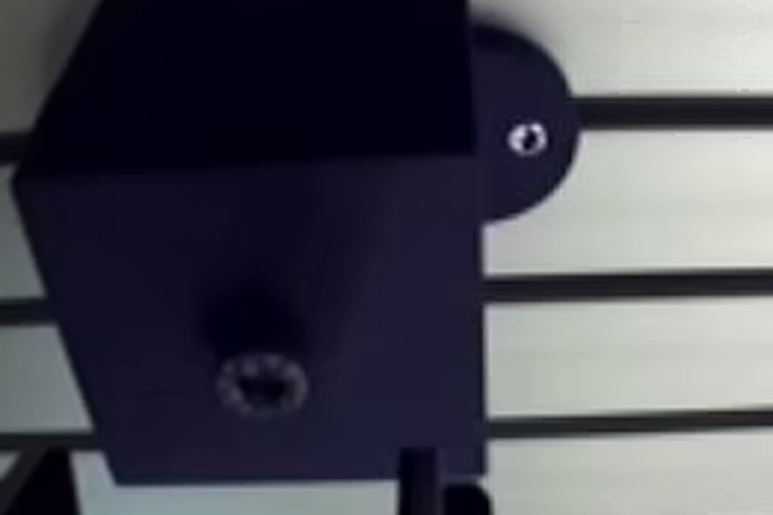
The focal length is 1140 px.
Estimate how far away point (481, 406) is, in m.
0.203
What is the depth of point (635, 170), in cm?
25.2
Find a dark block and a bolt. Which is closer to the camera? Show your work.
Dark block: at (250, 184), depth ≈ 17.0 cm
Bolt: at (525, 137), depth ≈ 23.3 cm
Compare the depths: 17.0 < 23.3
Closer: dark block
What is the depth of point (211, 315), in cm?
18.8
